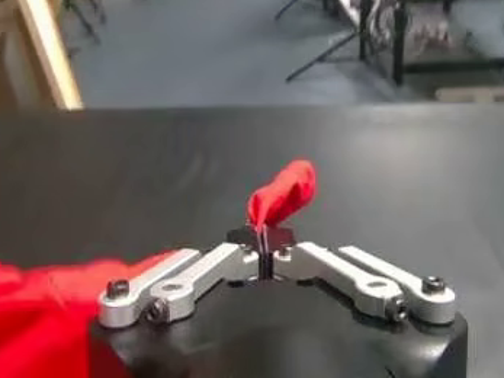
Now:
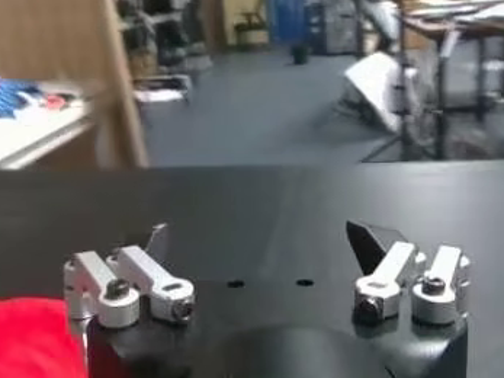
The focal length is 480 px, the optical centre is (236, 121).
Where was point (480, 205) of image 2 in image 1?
[360, 175]
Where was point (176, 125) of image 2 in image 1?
[131, 21]
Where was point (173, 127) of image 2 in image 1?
[128, 23]
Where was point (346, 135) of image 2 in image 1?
[308, 29]
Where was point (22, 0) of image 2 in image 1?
out of view
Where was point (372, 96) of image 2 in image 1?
out of view
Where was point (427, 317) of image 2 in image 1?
on the gripper
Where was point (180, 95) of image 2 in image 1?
out of view
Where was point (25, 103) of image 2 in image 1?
out of view
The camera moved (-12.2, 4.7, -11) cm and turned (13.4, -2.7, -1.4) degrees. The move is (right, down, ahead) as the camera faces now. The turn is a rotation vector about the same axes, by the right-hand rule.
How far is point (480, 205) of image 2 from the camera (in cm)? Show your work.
Match in image 1: (360, 175)
Lens distortion: small
Corrected for the turn = (360, 175) rotated by (-13.4, 2.7, 1.4) degrees = (390, 299)
Disparity in y = 299 - 205 = 94 px
Pixels from centre = 299 - 121 = 178 px
Depth = (focal length * move down - pixels from centre * move ahead) / disparity = (480 * 4.7 - 178 * (-11)) / 94 = (2256 - (-1958)) / 94 = 4214 / 94 = 44.8 cm
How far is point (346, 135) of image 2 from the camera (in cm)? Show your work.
Match in image 1: (308, 29)
Lens distortion: small
Corrected for the turn = (308, 29) rotated by (-13.4, 2.7, 1.4) degrees = (331, 144)
Disparity in x = 331 - 346 = -15 px
Pixels from centre = 331 - 236 = 95 px
Depth = (focal length * move right - pixels from centre * move ahead) / disparity = (480 * (-12.2) - 95 * (-11)) / (-15) = (-5856 - (-1045)) / (-15) = -4811 / (-15) = 320.7 cm
